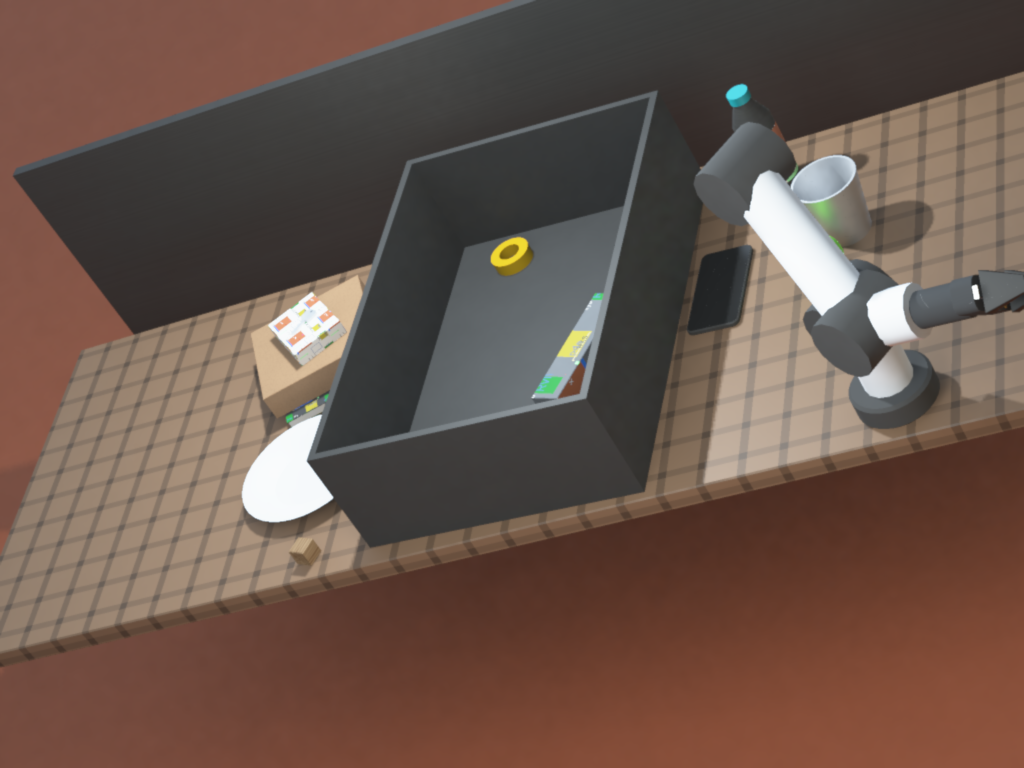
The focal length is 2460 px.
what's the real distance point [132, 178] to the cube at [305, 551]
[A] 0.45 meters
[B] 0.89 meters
[B] 0.89 meters
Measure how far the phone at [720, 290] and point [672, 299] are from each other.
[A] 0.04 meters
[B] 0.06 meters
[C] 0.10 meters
[B] 0.06 meters
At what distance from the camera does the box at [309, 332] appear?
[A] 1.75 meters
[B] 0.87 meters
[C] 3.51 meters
[C] 3.51 meters
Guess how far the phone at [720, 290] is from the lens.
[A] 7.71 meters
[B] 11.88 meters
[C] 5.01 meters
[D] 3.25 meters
[D] 3.25 meters
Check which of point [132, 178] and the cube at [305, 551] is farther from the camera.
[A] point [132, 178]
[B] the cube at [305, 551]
[A] point [132, 178]
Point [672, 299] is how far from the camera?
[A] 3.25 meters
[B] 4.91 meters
[A] 3.25 meters
